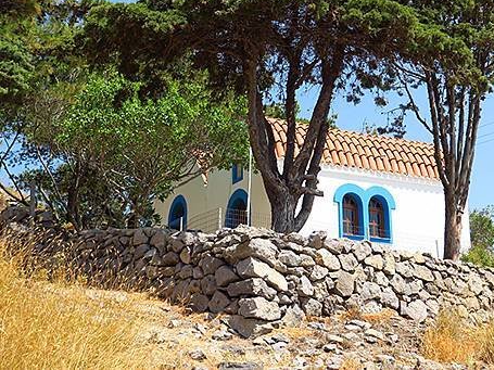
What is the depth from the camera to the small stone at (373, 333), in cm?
1114.1
